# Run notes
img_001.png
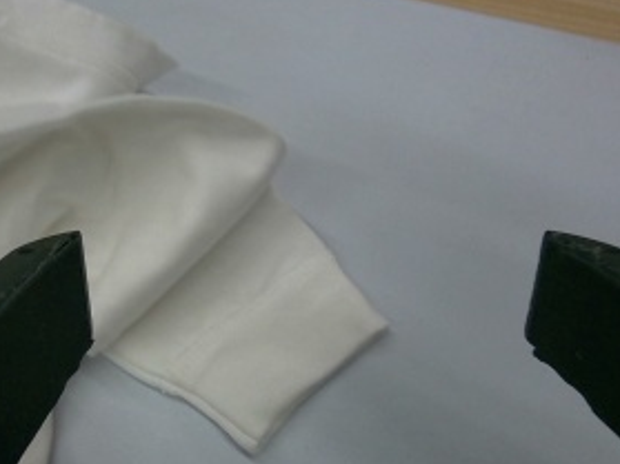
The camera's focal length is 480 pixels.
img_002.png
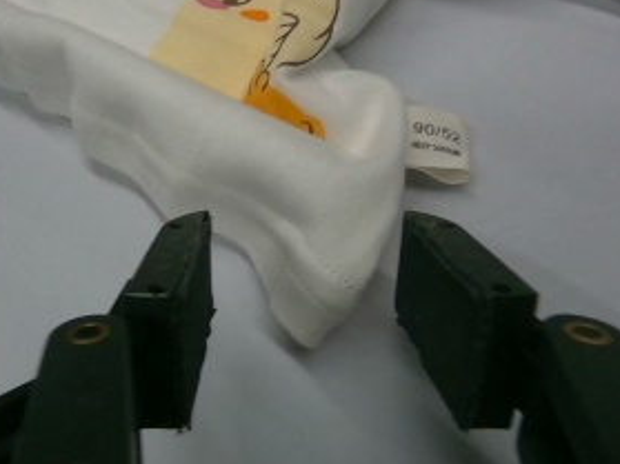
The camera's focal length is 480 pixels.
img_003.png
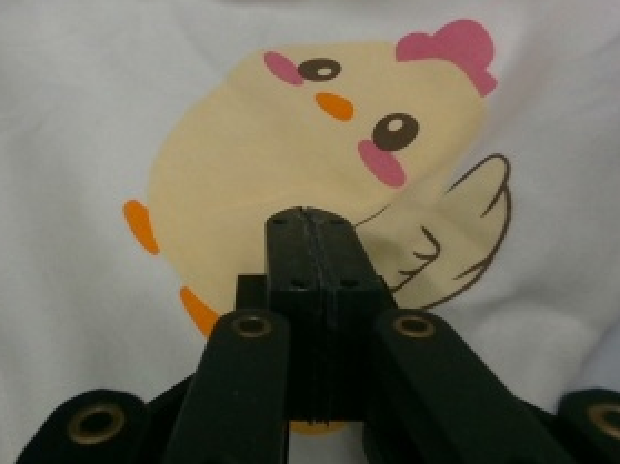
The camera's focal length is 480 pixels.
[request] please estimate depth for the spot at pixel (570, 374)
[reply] Approx. 0.099 m.
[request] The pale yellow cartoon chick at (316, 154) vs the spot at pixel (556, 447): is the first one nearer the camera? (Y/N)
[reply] N.
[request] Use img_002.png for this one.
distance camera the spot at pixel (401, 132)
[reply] Approx. 0.112 m.
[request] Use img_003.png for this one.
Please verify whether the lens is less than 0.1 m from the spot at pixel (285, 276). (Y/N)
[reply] Y.
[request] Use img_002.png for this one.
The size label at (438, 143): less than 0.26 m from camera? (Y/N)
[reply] Y.
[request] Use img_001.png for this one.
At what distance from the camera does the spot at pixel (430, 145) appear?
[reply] Approx. 0.213 m.
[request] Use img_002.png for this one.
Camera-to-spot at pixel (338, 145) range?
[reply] Approx. 0.116 m.
